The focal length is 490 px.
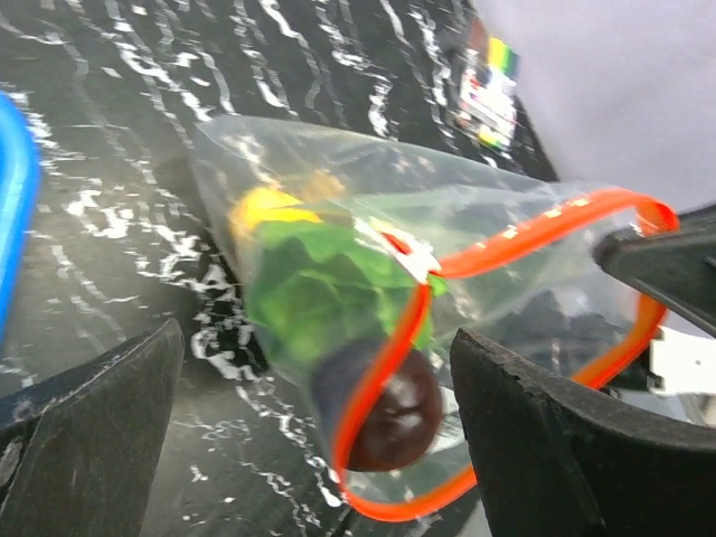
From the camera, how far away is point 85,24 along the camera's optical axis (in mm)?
339

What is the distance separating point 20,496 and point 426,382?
0.540ft

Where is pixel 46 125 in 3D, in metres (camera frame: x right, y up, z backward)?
(-0.216, 0.099, -0.317)

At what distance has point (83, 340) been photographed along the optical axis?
0.318 metres

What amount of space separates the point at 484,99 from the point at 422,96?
95 mm

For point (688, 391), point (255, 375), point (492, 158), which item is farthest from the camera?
point (492, 158)

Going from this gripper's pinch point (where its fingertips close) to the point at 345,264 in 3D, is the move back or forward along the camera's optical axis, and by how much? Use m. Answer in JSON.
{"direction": "forward", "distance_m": 0.055}

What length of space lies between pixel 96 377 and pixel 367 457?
141mm

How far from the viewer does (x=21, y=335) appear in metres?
0.296

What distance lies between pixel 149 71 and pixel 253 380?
10.23 inches

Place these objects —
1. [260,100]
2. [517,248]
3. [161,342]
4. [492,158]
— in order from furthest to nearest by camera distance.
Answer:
[492,158], [260,100], [517,248], [161,342]

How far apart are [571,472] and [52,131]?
36.7cm

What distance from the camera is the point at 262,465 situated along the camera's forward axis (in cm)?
39.0

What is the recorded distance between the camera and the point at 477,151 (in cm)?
60.0

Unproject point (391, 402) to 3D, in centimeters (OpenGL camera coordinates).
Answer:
(1.3, -5.5, -20.1)

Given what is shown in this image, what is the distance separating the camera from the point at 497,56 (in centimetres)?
62.4

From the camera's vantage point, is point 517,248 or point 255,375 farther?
point 255,375

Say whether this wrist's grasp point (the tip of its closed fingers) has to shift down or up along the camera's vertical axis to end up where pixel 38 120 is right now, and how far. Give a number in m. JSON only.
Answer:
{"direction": "up", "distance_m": 0.122}

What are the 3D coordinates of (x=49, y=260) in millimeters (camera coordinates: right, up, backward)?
(-209, 6, -310)

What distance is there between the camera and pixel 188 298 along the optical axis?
1.202ft

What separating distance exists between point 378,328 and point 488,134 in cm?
47.1

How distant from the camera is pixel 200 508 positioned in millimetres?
356

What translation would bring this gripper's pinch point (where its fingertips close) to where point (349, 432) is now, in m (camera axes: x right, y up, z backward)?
(0.010, -0.048, -0.052)

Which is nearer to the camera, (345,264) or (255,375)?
(345,264)

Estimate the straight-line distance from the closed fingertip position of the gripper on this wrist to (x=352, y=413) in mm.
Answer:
64

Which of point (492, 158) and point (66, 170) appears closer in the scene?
point (66, 170)

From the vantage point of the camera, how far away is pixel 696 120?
59.6 cm
